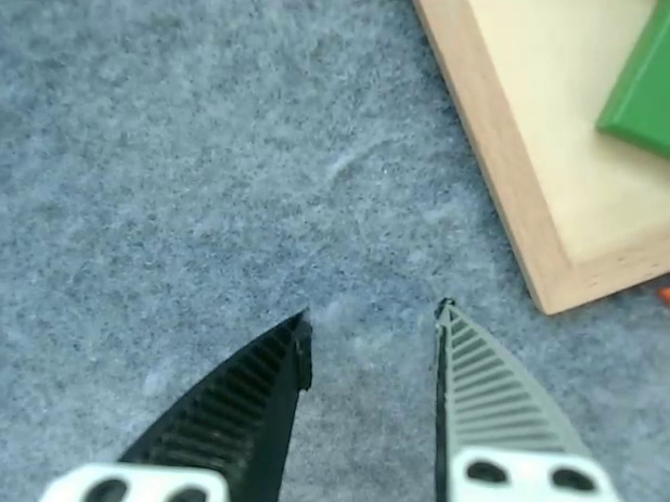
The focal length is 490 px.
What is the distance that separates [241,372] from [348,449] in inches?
2.20

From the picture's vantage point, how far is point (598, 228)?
120mm

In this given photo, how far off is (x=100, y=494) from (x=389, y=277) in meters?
0.083

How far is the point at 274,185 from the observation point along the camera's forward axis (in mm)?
131

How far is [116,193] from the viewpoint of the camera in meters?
0.135

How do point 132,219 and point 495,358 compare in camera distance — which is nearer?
point 495,358

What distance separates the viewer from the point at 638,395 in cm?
13.0

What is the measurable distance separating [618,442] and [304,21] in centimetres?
13.9

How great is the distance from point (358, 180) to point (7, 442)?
0.454ft

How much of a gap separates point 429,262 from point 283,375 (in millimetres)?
49

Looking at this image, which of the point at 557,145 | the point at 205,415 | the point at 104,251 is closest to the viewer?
the point at 205,415

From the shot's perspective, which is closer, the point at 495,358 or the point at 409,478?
the point at 495,358

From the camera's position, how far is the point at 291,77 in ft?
0.411

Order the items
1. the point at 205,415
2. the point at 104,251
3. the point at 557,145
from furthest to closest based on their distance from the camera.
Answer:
the point at 104,251 → the point at 557,145 → the point at 205,415

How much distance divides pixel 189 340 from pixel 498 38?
11.3 centimetres

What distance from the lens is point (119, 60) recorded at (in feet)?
0.423

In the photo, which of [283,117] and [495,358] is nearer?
[495,358]

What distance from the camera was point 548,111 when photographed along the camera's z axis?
0.118 metres

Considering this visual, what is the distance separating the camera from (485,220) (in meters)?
0.127

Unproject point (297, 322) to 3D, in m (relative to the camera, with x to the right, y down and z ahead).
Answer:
(-0.010, 0.019, 0.127)

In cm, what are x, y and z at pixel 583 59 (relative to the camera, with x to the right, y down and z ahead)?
(5.8, -4.5, 11.5)

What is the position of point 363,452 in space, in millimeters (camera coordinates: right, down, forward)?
(8, 58, 142)

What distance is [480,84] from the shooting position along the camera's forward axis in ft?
0.372
